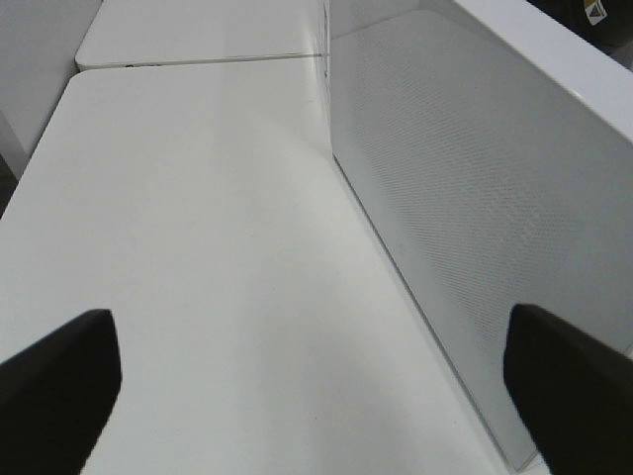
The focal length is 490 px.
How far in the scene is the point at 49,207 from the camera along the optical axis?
501 millimetres

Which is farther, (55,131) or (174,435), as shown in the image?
(55,131)

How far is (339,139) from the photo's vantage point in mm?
496

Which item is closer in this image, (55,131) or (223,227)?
(223,227)

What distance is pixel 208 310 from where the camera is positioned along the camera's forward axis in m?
0.414

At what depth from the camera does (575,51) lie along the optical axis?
21.3cm

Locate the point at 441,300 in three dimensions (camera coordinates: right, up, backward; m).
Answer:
(0.096, -0.064, -0.370)

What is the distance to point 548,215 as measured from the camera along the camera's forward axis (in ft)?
0.743

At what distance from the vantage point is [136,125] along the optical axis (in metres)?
0.588

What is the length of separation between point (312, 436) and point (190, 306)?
0.149 meters

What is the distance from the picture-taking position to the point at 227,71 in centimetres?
65.8

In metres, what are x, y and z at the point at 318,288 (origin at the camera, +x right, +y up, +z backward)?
(0.004, -0.063, -0.425)

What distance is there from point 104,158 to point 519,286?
459mm

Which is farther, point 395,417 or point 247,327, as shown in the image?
point 247,327

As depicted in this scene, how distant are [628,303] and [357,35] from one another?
275mm

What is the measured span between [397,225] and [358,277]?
59mm

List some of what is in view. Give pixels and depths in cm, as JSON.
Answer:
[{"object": "perforated microwave door", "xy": [465, 197], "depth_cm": 29.2}]

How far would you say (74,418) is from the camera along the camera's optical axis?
10.0 centimetres
